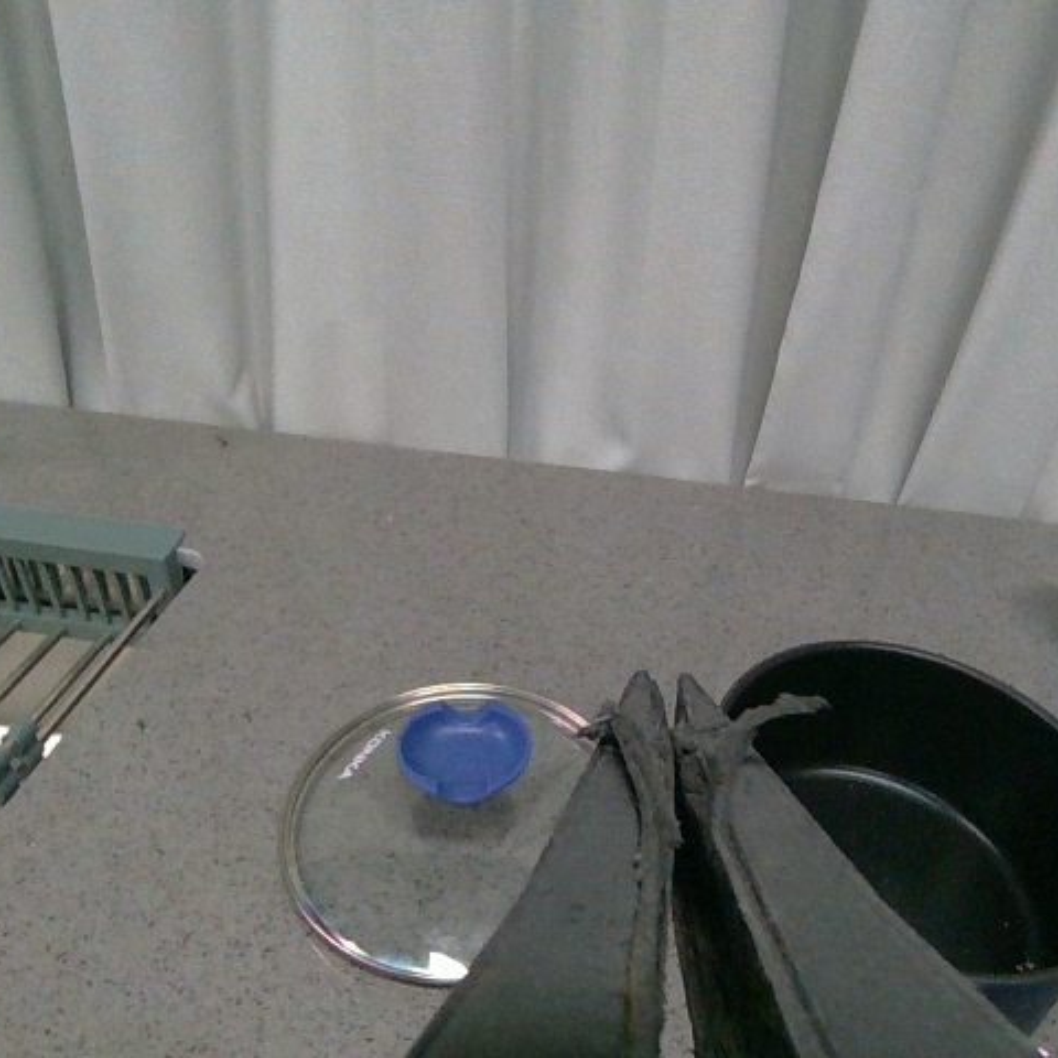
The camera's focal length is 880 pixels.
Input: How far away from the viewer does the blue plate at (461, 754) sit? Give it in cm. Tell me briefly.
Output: Looks like 40 cm.
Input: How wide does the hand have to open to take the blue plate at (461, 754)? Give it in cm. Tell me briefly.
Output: About 6 cm across.
